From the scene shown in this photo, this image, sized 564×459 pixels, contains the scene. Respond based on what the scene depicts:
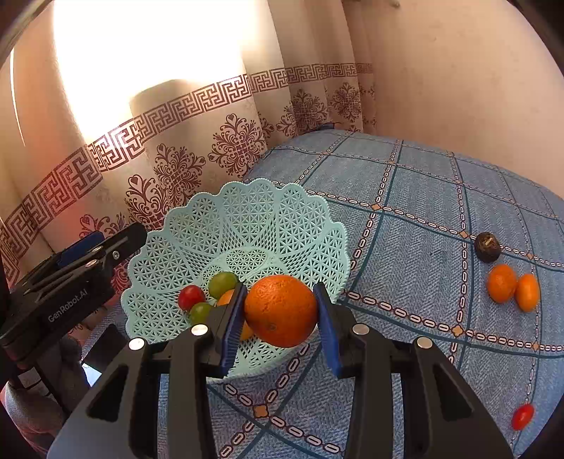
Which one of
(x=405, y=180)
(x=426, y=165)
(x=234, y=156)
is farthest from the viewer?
(x=234, y=156)

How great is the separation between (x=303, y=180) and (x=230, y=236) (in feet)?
0.488

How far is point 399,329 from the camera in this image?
0.152m

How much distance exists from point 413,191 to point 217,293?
0.284m

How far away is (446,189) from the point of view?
258 millimetres

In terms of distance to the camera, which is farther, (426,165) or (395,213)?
(426,165)

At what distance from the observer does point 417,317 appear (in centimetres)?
15.5

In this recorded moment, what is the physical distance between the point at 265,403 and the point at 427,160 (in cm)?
44.3

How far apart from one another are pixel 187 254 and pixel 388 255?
0.227 metres

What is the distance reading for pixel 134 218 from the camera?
274 mm

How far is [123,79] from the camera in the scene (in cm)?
21.5

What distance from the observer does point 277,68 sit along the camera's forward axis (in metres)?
0.385

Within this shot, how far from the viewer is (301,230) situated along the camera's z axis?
0.745ft

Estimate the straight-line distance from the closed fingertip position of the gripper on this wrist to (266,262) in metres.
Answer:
0.103

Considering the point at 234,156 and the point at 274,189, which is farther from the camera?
the point at 234,156

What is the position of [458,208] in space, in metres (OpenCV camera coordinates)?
(0.250, -0.035, 0.227)

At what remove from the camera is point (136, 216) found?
0.271 meters

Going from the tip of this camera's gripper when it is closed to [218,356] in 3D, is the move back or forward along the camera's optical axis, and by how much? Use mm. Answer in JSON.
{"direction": "back", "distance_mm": 64}

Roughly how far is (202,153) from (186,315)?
329 mm

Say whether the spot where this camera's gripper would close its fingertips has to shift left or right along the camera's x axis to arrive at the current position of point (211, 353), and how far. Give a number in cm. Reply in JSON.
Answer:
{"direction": "left", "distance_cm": 2.6}

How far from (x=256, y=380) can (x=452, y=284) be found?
8.10 inches

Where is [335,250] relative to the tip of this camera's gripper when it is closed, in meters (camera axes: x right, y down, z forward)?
(0.045, -0.021, 0.050)

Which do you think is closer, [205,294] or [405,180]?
[205,294]

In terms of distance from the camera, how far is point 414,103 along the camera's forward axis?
0.740 m

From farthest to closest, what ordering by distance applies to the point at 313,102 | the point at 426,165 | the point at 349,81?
the point at 349,81, the point at 313,102, the point at 426,165

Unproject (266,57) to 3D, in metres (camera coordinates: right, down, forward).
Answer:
(-0.030, -0.386, 0.365)

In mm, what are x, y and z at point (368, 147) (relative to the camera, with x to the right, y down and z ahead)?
(179, -171, 389)
